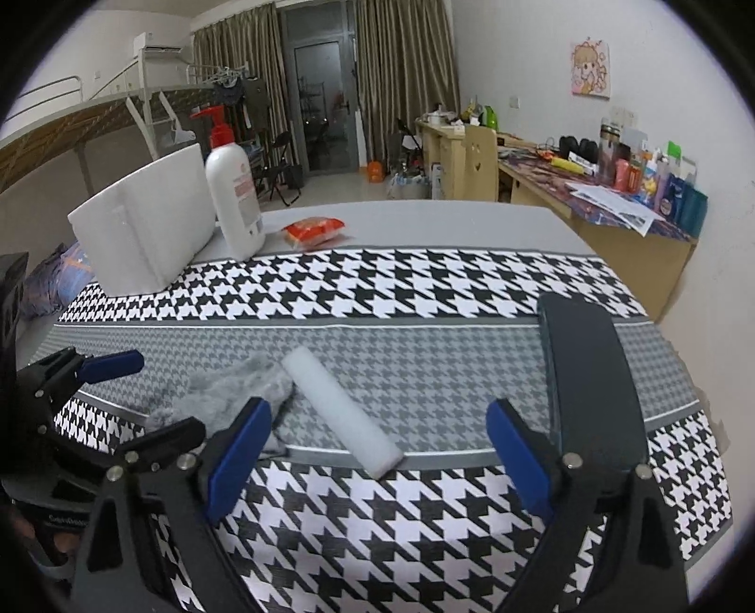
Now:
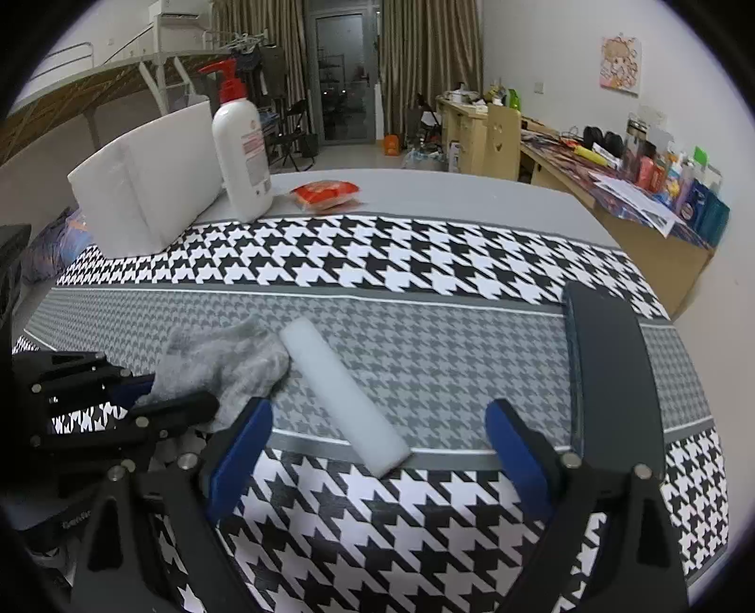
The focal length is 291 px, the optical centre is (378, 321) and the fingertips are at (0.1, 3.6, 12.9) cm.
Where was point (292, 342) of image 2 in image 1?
[293, 368]
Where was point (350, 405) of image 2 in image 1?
[348, 419]
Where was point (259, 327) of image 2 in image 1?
[265, 361]
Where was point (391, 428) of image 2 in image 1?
[385, 437]
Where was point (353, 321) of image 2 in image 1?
[346, 347]
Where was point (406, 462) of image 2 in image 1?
[400, 464]
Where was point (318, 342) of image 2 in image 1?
[316, 367]
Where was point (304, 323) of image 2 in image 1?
[302, 351]
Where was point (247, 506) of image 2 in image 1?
[263, 512]
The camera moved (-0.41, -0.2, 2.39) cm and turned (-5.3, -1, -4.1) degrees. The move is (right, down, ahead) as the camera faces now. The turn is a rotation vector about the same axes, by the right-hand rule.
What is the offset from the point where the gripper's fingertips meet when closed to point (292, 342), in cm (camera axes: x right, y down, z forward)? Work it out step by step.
In image 1: (293, 368)
Lens distortion: small
Without the rotation = (293, 368) rotated by (5.3, 1, 4.1) degrees = (297, 335)
Parallax in y = 335 - 342 = -7 px, too small to triangulate
Depth ≈ 16.7 cm
Right of the camera ≈ -5.1 cm
Down from the camera ≈ 1.3 cm
From the fingertips = (right, down, depth) - fingertips = (-5.1, 1.3, 16.7) - (0.1, 3.6, 12.9) = (-5.2, -2.3, 3.8) cm
Between the fingers? no
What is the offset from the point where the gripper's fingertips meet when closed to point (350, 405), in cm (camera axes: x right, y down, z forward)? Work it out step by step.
In image 1: (348, 419)
Lens distortion: too large to triangulate
Depth ≈ 13.9 cm
Right of the camera ≈ -1.4 cm
Down from the camera ≈ 4.2 cm
From the fingertips = (right, down, depth) - fingertips = (-1.4, 4.2, 13.9) - (0.1, 3.6, 12.9) = (-1.5, 0.6, 1.0) cm
Between the fingers? maybe
